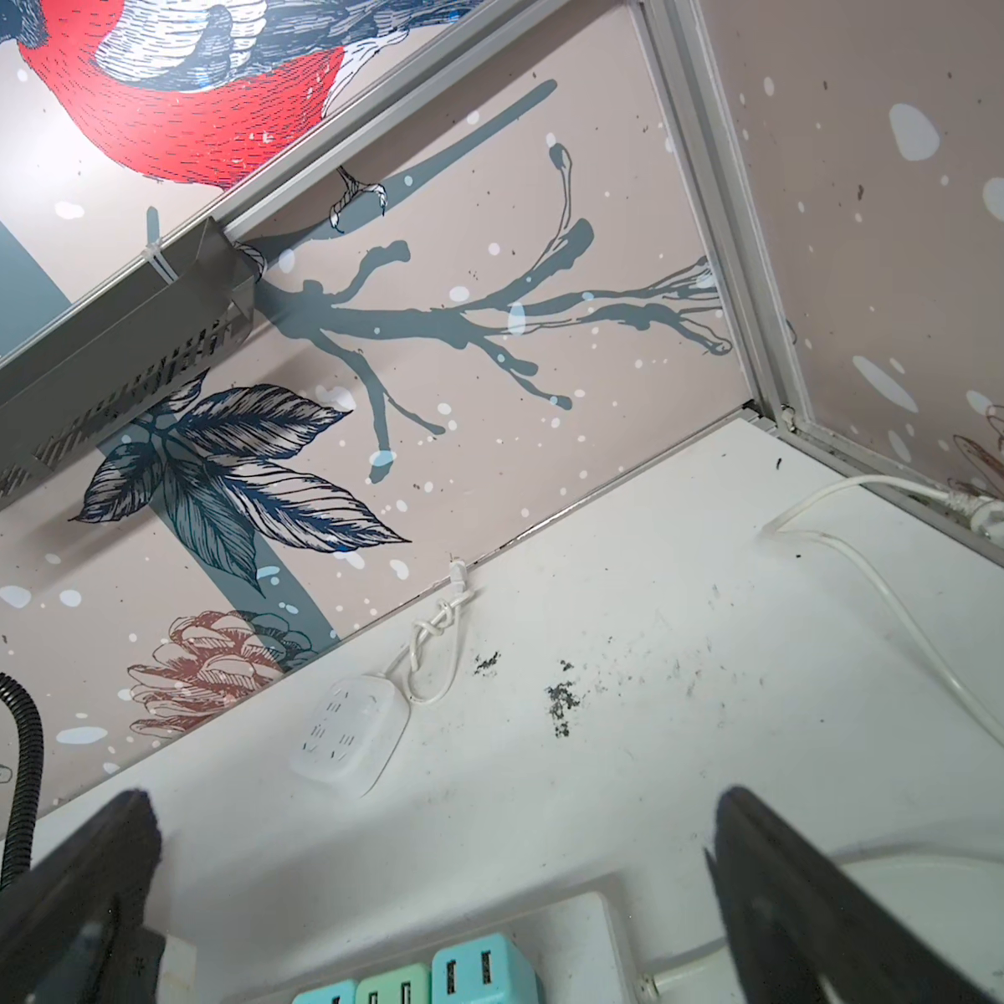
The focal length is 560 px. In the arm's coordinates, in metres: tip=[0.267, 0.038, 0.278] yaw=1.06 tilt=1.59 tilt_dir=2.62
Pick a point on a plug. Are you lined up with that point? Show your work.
Plug: at (478, 970)
Going straight down, the gripper lands: below the image
Error right in the image ≈ -0.086 m
Error up in the image ≈ 0.079 m
Image right, in the arm's axes = (cos(yaw), sin(yaw)) = (cos(1.06), sin(1.06)) = (0.489, 0.872)
Image up, in the arm's axes = (-sin(yaw), cos(yaw)) = (-0.872, 0.489)
Move = error right · image right + error up · image up = -0.086 · (0.489, 0.872) + 0.079 · (-0.872, 0.489) = (-0.111, -0.036) m
Goal = tip + move = (0.267, 0.038) + (-0.111, -0.036) = (0.156, 0.002) m
Length of the move = √((-0.111)² + (-0.036)²) = 0.117 m
Lined up (within 0.02 m)? 0.117 ≥ 0.02, so no
